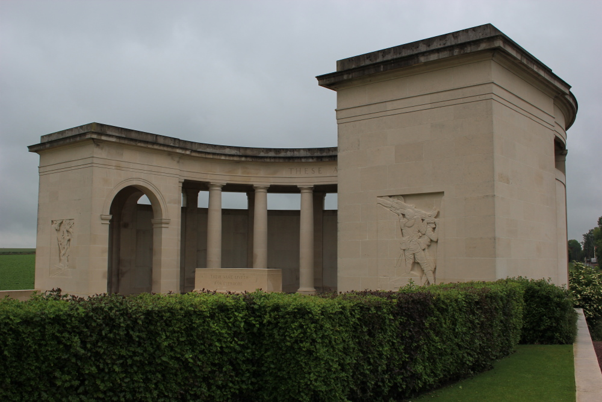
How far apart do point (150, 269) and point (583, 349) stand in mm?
28165

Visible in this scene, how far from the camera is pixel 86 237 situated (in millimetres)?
27922

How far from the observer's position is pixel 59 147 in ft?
97.0

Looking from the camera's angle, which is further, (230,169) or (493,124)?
(230,169)

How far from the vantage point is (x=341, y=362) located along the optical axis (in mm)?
8930

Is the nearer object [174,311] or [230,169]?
[174,311]

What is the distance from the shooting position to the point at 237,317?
8.66 metres

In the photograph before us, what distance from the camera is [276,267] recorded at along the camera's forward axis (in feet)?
133

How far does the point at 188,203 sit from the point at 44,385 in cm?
3182

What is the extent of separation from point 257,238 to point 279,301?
2555cm

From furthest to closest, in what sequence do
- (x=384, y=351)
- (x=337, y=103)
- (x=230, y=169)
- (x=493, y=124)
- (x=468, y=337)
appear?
(x=230, y=169) > (x=337, y=103) > (x=493, y=124) > (x=468, y=337) > (x=384, y=351)

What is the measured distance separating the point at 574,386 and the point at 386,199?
855 centimetres

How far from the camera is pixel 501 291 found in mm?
13508

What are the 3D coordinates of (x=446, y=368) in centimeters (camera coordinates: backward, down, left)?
(-1119, 350, -306)

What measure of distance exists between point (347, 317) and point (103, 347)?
396 cm

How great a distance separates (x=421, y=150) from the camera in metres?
17.7

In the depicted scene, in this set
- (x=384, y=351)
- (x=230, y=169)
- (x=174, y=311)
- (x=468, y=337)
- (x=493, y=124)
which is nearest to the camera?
(x=174, y=311)

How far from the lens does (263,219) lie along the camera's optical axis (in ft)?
113

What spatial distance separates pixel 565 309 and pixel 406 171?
6.36 m

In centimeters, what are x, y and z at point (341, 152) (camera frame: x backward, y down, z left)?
(-1950, -178, -146)

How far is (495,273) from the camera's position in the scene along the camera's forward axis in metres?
15.9

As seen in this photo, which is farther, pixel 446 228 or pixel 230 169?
pixel 230 169

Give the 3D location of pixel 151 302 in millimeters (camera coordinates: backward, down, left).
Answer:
(-8117, 1536, 2272)
